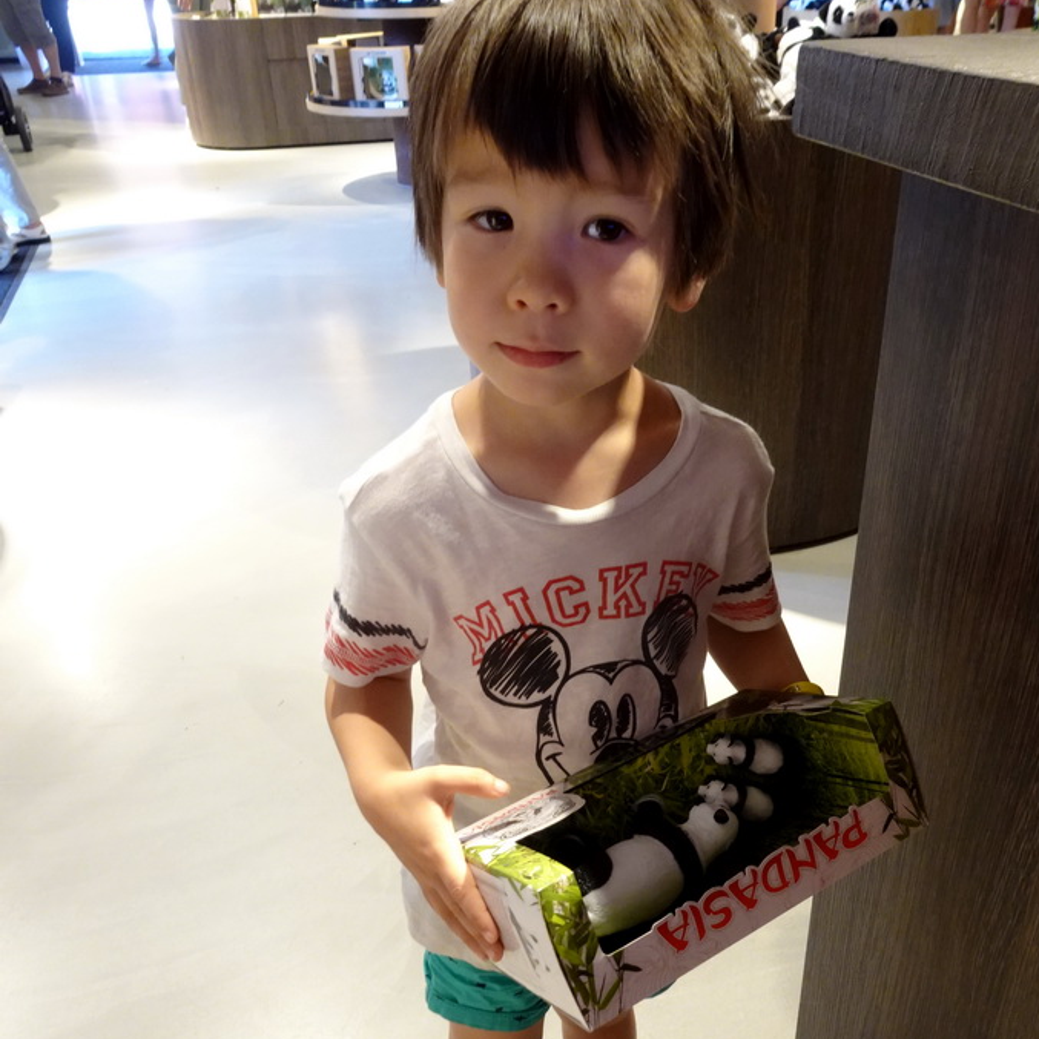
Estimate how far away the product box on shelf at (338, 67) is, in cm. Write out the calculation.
Opposite edges: (310, 44), (383, 44)
Actual span ~ 25.3 cm
Span in the image = 383 - 310 = 73 px
Focal length ~ 1140 px
Distance from the camera = focal length * actual span / span in the image = 1140 * 25.3 / 73 = 395.1 cm
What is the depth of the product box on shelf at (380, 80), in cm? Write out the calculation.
Opposite edges: (381, 46), (381, 107)
Actual span ~ 20.3 cm
Span in the image = 107 - 46 = 61 px
Distance from the camera = focal length * actual span / span in the image = 1140 * 20.3 / 61 = 379.4 cm
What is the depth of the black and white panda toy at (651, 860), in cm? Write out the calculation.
Opposite edges: (719, 803), (601, 938)
Actual span ~ 8.6 cm
Span in the image = sqrt((719 - 601)**2 + (938 - 803)**2) = 179 px
Distance from the camera = focal length * actual span / span in the image = 1140 * 8.6 / 179 = 54.8 cm
